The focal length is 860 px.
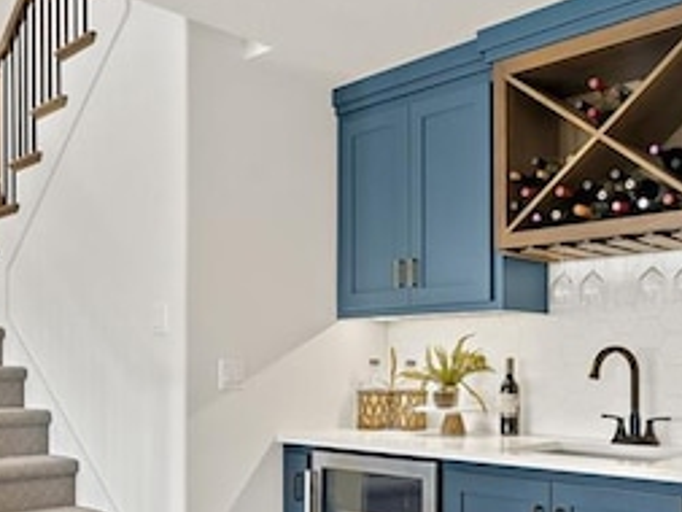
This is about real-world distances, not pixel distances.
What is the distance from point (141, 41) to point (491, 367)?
6.51ft

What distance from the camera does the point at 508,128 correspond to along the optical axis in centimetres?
321

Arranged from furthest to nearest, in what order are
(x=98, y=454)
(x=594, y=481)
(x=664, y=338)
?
(x=98, y=454) → (x=664, y=338) → (x=594, y=481)

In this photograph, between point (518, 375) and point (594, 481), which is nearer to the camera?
point (594, 481)

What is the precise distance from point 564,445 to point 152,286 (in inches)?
68.0

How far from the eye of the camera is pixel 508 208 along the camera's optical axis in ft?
10.4

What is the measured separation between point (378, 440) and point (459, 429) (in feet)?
1.34

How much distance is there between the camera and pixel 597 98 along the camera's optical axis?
3214 millimetres

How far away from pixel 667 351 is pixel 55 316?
2.75 metres

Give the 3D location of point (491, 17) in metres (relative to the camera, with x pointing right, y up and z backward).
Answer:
(0.54, 0.84, -3.17)

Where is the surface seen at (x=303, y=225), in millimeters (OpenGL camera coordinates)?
(-157, 118, -3732)

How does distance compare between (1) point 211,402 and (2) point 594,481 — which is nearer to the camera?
(2) point 594,481

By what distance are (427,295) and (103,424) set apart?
150 centimetres

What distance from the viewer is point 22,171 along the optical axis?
4573 millimetres

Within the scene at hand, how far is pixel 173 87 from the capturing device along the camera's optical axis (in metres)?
3.45

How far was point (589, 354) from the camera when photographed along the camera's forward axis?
326 cm

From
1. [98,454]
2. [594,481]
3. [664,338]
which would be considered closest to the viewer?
[594,481]

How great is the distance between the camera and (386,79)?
3.69 meters

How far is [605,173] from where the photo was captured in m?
3.13

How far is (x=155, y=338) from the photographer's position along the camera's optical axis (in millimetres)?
3406

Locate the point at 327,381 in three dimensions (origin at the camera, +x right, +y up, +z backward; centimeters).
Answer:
(-6, -57, -376)

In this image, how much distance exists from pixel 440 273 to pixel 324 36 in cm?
100

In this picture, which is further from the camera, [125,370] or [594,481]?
[125,370]
